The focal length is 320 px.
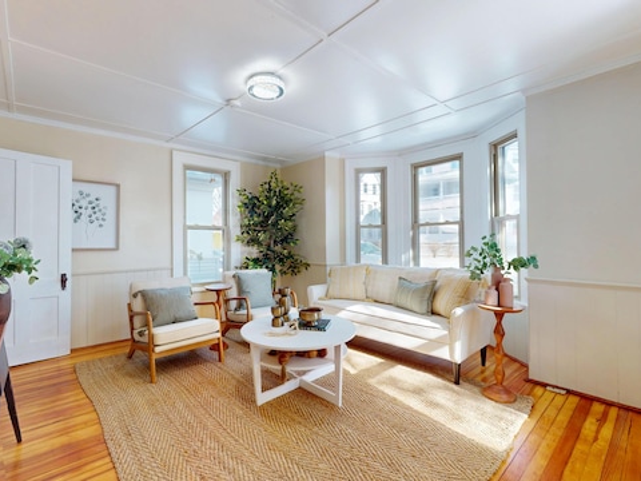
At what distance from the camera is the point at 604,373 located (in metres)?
2.60

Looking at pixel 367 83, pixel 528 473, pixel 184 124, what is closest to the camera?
pixel 528 473

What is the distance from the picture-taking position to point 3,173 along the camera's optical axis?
2799mm

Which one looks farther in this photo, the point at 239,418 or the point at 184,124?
the point at 184,124

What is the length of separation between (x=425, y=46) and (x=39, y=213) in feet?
12.1

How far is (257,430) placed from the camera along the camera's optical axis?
203cm

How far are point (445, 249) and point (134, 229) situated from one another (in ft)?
12.8

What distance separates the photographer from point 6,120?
2.93 meters

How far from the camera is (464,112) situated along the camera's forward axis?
132 inches

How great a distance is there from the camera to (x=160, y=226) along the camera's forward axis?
3.99m

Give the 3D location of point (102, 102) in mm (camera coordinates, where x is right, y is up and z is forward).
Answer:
(-1981, 1249, 2784)

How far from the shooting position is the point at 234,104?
2943 mm

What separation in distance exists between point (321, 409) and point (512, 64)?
9.29 feet

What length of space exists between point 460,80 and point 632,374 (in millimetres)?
2487

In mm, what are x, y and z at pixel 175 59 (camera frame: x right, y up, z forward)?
(-1008, 1249, 2167)

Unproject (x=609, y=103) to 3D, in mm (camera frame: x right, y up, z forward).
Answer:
(2097, 1002, 2548)

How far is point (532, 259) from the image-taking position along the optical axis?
8.59 feet

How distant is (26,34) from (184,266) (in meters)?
2.88

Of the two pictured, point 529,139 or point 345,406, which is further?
point 529,139

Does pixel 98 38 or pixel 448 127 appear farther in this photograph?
pixel 448 127

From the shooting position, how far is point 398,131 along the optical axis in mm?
3863

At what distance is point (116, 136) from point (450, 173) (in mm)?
4118

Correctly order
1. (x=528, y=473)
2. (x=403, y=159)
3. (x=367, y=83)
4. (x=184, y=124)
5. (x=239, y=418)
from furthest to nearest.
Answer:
(x=403, y=159), (x=184, y=124), (x=367, y=83), (x=239, y=418), (x=528, y=473)
